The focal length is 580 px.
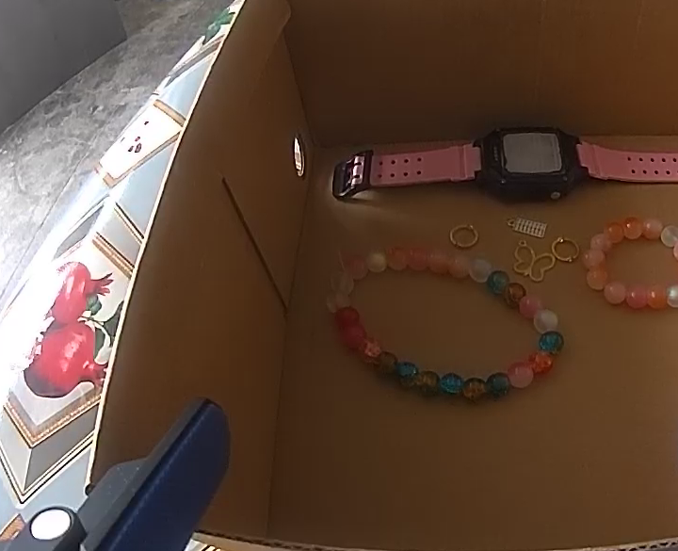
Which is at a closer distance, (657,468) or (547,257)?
(657,468)

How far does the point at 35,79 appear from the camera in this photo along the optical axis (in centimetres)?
134.8

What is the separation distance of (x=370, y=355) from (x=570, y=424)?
84 millimetres

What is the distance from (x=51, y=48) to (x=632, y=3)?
1.52 meters

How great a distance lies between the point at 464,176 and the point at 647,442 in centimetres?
15.0

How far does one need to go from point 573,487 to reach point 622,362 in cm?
5.8

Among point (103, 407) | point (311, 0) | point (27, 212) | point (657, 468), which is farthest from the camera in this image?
point (27, 212)

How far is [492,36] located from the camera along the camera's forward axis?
244 millimetres

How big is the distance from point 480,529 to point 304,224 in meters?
0.17

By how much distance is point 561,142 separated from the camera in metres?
0.27

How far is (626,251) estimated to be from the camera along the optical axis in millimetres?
241

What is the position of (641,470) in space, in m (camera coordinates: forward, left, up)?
(0.188, -0.111, -0.076)

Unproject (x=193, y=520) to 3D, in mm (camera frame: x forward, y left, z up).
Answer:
(96, 28, -43)

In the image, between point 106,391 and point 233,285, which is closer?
point 106,391

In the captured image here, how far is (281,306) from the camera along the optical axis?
0.825 ft

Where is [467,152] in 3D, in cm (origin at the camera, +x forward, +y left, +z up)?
(28.1, -6.3, 6.2)

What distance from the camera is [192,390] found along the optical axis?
16.5 centimetres

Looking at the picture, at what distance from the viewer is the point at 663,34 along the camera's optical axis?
22.7 cm

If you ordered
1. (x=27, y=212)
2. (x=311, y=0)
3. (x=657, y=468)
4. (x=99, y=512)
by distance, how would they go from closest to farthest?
(x=99, y=512), (x=657, y=468), (x=311, y=0), (x=27, y=212)

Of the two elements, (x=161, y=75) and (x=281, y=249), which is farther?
(x=161, y=75)

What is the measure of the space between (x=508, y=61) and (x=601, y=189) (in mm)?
79

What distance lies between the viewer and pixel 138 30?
152.4 cm

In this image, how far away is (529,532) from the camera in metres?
0.19
